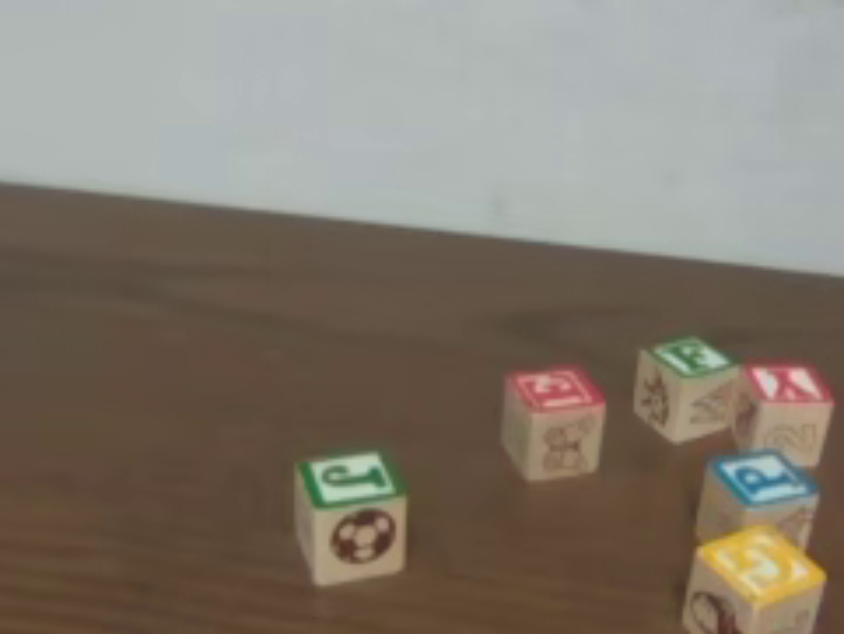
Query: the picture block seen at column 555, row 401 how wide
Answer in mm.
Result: 38 millimetres
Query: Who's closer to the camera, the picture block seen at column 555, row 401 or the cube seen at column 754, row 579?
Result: the cube
